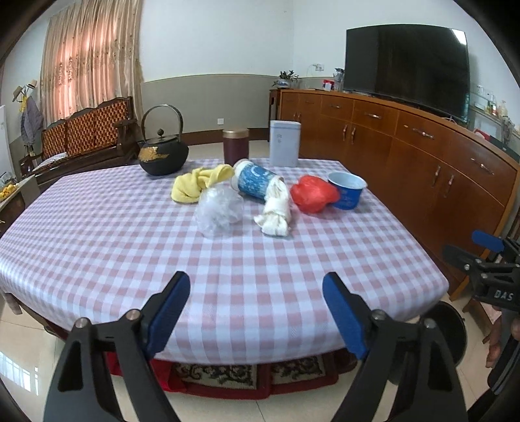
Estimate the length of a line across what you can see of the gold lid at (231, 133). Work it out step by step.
Physical span ≈ 6.8 cm
Edge pixels: (222, 134), (249, 133)
Span in pixels = √((249 − 222)² + (134 − 133)²) = 27 px
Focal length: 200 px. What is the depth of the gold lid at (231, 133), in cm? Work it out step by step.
Distance = focal length × physical span ÷ span in pixels = 200 × 6.8 ÷ 27 = 50.4 cm
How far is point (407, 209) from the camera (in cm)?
87.3
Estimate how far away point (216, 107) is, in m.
2.230
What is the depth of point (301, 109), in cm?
164.3
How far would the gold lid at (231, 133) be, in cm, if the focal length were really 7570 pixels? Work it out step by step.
Distance = focal length × physical span ÷ span in pixels = 7570 × 6.8 ÷ 27 = 1906.5 cm
